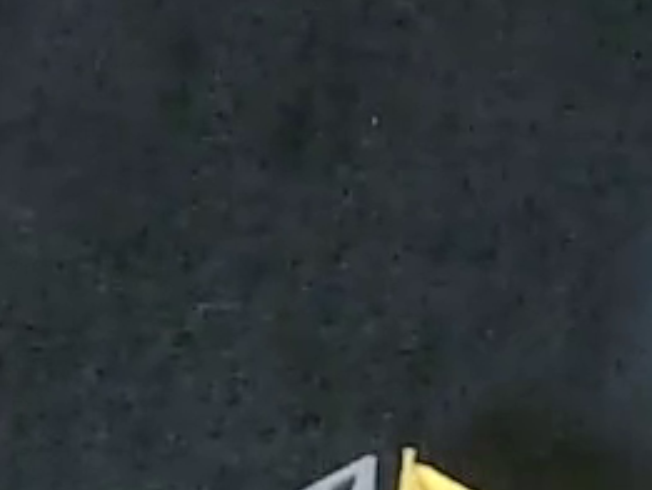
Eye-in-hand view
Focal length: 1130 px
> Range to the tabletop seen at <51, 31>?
The camera is 6.1 inches from the tabletop seen at <51, 31>.
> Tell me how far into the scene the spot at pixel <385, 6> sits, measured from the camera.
5.9 inches or so.
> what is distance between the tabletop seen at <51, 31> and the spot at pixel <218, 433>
2.3 inches or so.
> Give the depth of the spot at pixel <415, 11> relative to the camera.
Approximately 5.9 inches.
